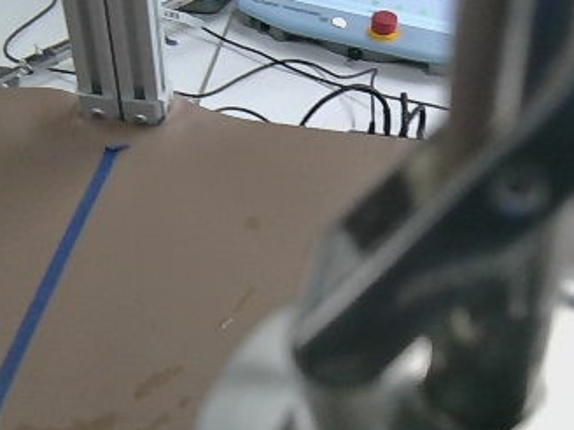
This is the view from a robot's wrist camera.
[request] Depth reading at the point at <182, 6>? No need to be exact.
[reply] About 95 cm
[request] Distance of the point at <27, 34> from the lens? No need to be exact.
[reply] About 92 cm
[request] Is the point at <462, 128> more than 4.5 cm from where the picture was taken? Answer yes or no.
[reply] Yes
